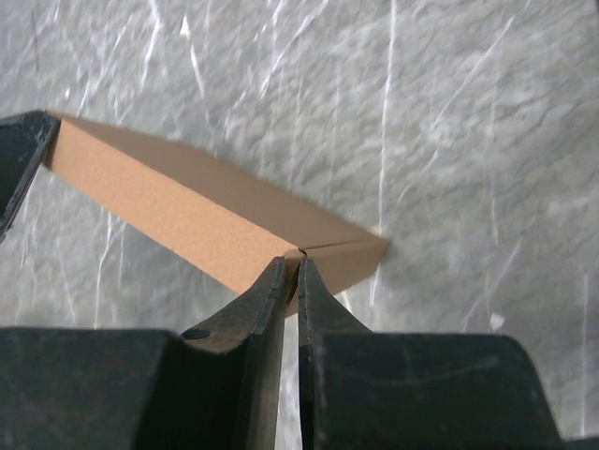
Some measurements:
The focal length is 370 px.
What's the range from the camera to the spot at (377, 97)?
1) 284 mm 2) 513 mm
1
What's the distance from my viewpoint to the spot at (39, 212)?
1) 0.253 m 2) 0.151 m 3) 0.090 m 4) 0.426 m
4
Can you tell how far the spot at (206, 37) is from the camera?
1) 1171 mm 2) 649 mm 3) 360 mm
3
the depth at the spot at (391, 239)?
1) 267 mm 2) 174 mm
1
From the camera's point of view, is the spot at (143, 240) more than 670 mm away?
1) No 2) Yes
1
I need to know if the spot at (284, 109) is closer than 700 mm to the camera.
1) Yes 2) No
1
